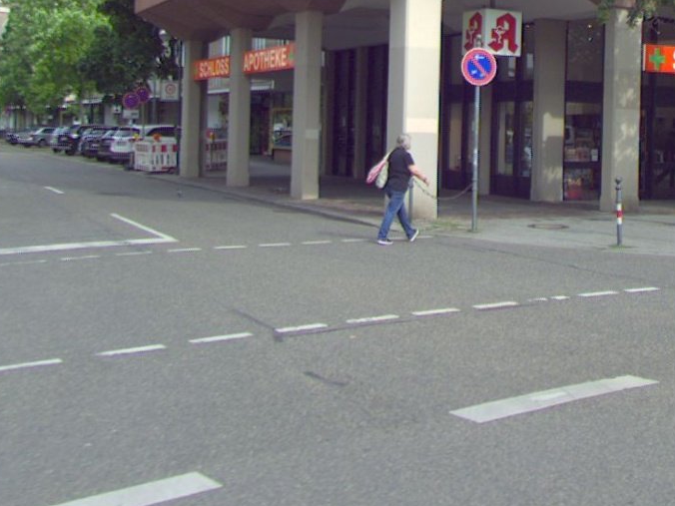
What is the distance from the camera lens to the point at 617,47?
19846 mm

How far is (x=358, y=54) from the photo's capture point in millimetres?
31534

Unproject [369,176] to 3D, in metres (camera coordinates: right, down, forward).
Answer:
(0.48, -1.09, 14.59)

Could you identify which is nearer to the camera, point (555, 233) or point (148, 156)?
point (555, 233)

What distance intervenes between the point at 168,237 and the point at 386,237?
312 cm

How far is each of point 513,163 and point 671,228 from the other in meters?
8.69

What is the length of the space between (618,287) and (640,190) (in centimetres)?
1490

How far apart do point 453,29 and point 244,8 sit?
5625 mm

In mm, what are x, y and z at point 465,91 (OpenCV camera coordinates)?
(3439, -4138, 26028)

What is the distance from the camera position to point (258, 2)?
24.7 meters

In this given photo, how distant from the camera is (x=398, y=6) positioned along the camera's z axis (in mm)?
18170

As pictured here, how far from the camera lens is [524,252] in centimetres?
1356

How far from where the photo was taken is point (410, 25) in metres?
17.9

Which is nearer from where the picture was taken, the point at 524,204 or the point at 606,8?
the point at 606,8

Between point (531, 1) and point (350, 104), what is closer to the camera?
point (531, 1)

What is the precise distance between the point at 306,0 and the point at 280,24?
9296 mm

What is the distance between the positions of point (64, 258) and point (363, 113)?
20447mm

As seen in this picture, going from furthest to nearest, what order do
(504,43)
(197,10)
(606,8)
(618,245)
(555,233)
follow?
(197,10) → (504,43) → (606,8) → (555,233) → (618,245)

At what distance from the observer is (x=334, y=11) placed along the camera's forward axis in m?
27.4

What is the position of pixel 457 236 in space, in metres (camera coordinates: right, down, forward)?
(1.91, -0.25, 15.56)

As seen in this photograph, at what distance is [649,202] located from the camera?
22607mm

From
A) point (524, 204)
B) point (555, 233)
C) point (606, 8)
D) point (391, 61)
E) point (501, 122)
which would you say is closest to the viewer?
point (555, 233)

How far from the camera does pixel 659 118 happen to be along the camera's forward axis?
2419 centimetres
